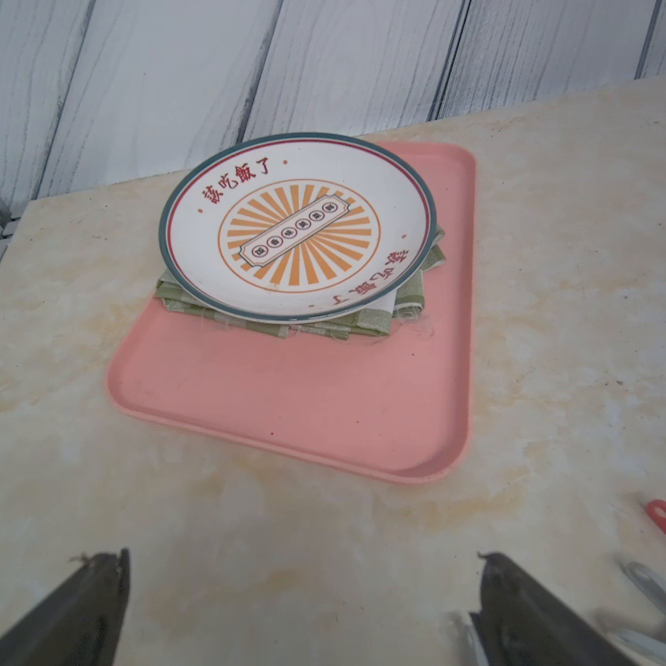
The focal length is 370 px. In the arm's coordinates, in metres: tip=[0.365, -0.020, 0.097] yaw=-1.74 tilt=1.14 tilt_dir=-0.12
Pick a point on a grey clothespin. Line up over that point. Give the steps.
Grey clothespin: pixel (664, 600)
Going straight down, the gripper lands at: (307, 607)
Offset right in the image ≈ 0.145 m
Offset up in the image ≈ -0.001 m
Image right, in the arm's axes = (cos(yaw), sin(yaw)) = (cos(-1.74), sin(-1.74)) = (-0.168, -0.986)
Image up, in the arm's axes = (-sin(yaw), cos(yaw)) = (0.986, -0.168)
Move = offset right × image right + offset up × image up = 0.145 × (-0.168, -0.986) + (-0.001) × (0.986, -0.168) = (-0.025, -0.143) m
New position = tip + move = (0.365, -0.020) + (-0.025, -0.143) = (0.340, -0.163) m
Length of the move = √((-0.025)² + (-0.143)²) = 0.145 m
Lined up before moving (within 0.02 m)? 0.145 ≥ 0.02, so no
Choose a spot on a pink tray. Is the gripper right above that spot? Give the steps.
Pink tray: pixel (289, 404)
Going straight down, the gripper lands at: (307, 607)
Offset right in the image ≈ -0.006 m
Offset up in the image ≈ 0.094 m
Image right, in the arm's axes = (cos(yaw), sin(yaw)) = (cos(-1.74), sin(-1.74)) = (-0.168, -0.986)
Image up, in the arm's axes = (-sin(yaw), cos(yaw)) = (0.986, -0.168)
Move = offset right × image right + offset up × image up = -0.006 × (-0.168, -0.986) + 0.094 × (0.986, -0.168) = (0.094, -0.010) m
New position = tip + move = (0.365, -0.020) + (0.094, -0.010) = (0.459, -0.030) m
Length of the move = √(0.094² + (-0.010)²) = 0.095 m
Lined up (within 0.02 m)? 0.095 ≥ 0.02, so no
